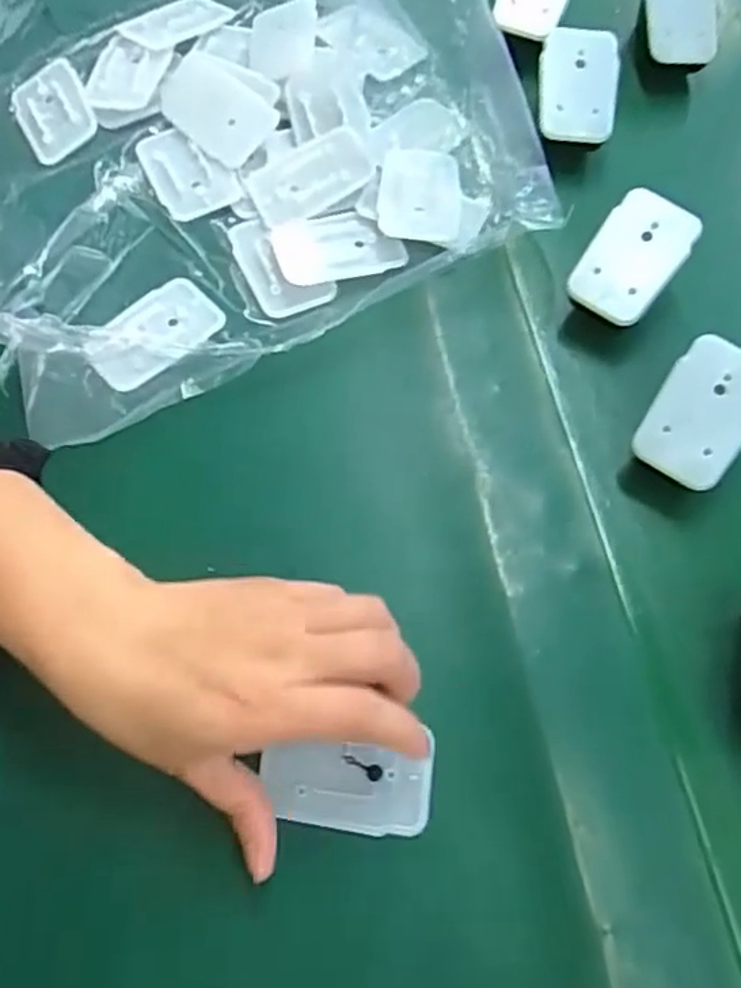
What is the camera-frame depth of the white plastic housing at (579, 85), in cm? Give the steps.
Edges: (579, 28), (579, 143)
Actual size across the line of sight ≈ 6.6 cm
Size in the image = 143 − 28 = 115 px
Focal length ≈ 760 px
Distance = focal length × actual size ÷ size in the image = 760 × 6.6 ÷ 115 = 43.6 cm
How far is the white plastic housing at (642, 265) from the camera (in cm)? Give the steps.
Edges: (670, 200), (595, 315)
Actual size across the line of sight ≈ 7.0 cm
Size in the image = √((670 − 595)² + (315 − 200)²) = 137 px
Distance = focal length × actual size ÷ size in the image = 760 × 7.0 ÷ 137 = 38.8 cm
